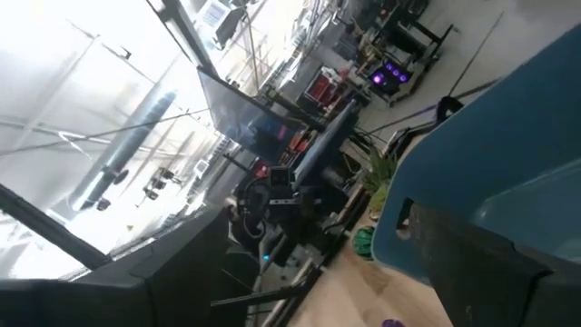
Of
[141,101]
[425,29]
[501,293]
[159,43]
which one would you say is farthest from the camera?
[425,29]

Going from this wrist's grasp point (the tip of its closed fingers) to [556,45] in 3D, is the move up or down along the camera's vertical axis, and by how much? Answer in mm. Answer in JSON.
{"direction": "up", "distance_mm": 123}

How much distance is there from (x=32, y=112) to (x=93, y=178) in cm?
103.4

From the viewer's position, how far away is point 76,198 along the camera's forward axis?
11.453 feet

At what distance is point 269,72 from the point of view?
4.990 metres

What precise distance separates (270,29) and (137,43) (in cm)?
231.3

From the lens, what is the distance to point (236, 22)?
3999mm

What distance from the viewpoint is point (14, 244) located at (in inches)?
130.98

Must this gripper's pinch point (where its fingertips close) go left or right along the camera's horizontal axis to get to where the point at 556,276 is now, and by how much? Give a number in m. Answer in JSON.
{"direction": "right", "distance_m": 0.041}

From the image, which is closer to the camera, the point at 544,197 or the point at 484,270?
the point at 484,270

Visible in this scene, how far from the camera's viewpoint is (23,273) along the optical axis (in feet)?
11.127

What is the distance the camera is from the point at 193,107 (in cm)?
461.6

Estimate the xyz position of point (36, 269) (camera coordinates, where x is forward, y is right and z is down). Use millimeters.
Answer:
(3429, -2989, 1218)

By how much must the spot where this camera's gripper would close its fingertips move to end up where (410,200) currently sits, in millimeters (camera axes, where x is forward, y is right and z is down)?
(264, 141, 26)

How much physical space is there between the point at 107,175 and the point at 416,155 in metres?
4.006

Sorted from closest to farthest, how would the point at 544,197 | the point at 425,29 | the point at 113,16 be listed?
1. the point at 544,197
2. the point at 113,16
3. the point at 425,29

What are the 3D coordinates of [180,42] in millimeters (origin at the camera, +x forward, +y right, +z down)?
(2575, -976, -1082)

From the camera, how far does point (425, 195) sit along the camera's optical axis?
37.7 cm

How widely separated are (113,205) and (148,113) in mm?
1795

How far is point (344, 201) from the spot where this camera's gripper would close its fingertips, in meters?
1.122

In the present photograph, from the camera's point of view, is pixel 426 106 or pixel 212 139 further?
pixel 212 139

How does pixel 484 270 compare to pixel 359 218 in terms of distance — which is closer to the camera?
pixel 484 270

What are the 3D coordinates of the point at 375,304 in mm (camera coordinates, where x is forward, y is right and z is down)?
(466, 134, 221)

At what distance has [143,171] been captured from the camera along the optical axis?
472.5cm

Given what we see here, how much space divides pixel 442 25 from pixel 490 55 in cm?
242.5

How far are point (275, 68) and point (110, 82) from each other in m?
2.570

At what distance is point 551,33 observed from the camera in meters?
2.245
